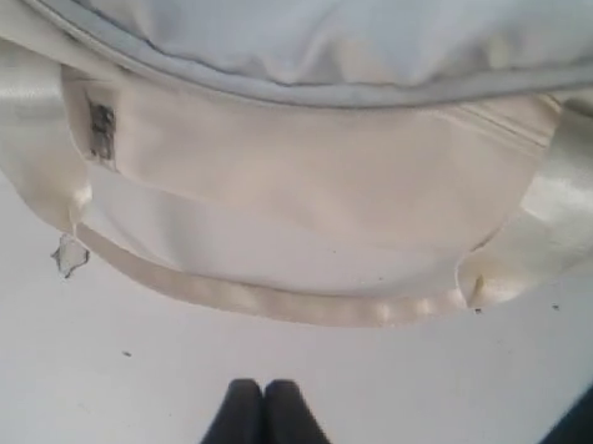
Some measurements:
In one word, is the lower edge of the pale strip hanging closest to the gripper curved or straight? Curved
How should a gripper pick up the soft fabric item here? Pinch a strap firmly and lift slowly.
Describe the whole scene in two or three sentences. A pale cream and light grey fabric item, which looks like a bag, lies across the top of the view with wide, shiny straps at both sides. It rests on a whitish surface dotted with a few dark specks and a chipped-looking mark on the left. The dark tips of a gripper poke in at the bottom of the picture.
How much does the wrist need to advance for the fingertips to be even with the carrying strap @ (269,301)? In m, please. Approx. 0.232 metres.
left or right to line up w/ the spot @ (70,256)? Left.
